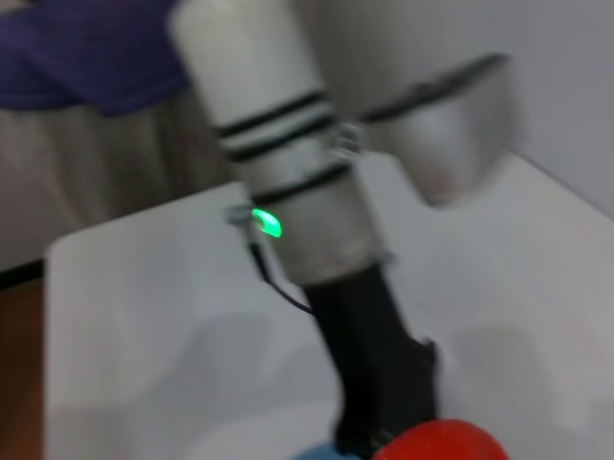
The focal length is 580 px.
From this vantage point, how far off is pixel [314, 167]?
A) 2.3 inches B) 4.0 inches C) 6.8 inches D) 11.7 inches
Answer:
D)
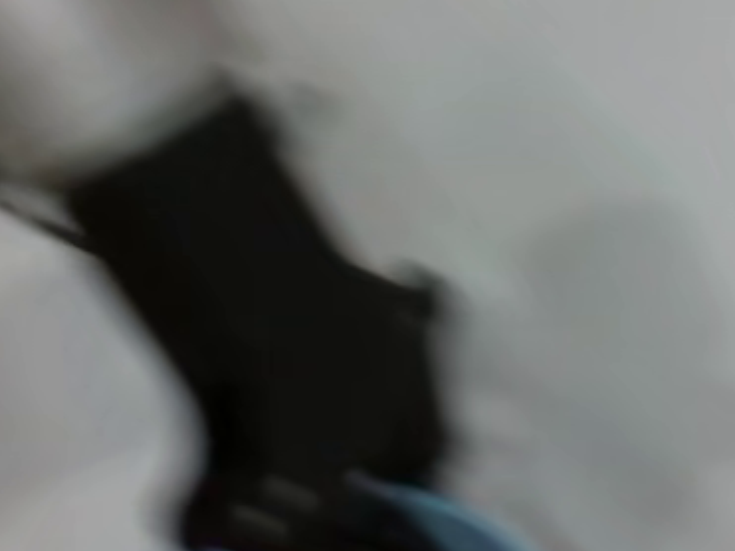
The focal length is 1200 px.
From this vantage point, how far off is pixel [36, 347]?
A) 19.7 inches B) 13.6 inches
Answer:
A)
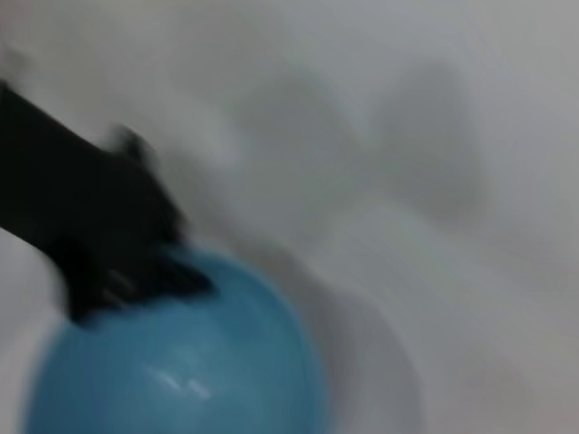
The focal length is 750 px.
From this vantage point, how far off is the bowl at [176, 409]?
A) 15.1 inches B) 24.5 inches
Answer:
A)
